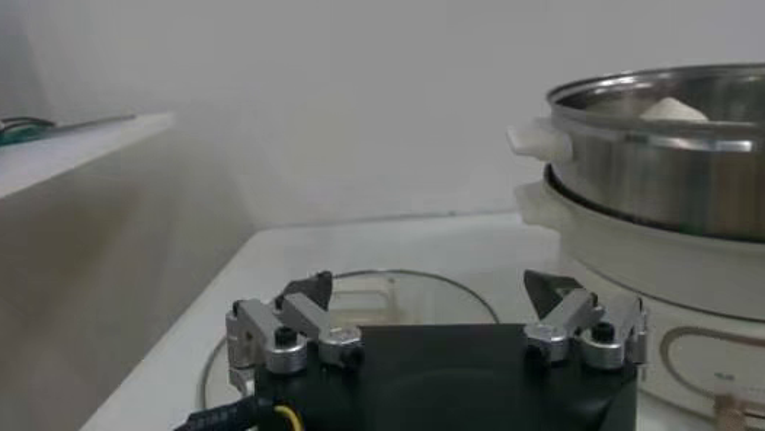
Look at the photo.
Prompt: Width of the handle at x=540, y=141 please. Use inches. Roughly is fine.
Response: 2in

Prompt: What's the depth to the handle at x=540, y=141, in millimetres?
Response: 380mm

